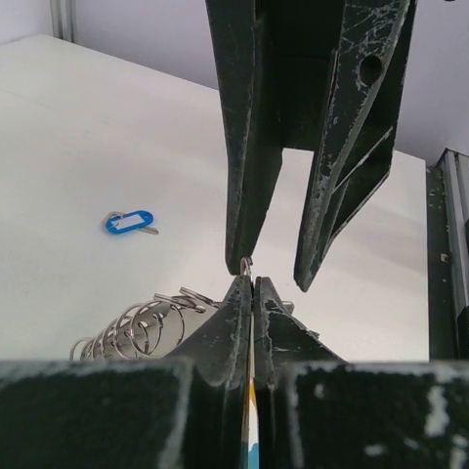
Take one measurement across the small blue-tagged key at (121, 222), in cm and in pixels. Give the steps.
Actual span ≈ 4.4 cm
Endpoints: (105, 222), (151, 222)
Span in pixels = 151 - 105 = 46 px
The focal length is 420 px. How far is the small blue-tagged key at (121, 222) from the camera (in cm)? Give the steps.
Distance from the camera = focal length · actual span / span in pixels = 420 · 4.4 / 46 = 40.2 cm
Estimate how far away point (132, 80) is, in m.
0.672
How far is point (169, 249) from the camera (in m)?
0.401
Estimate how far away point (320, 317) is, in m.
0.375
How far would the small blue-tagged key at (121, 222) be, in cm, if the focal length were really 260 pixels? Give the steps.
Distance from the camera = focal length · actual span / span in pixels = 260 · 4.4 / 46 = 24.9 cm
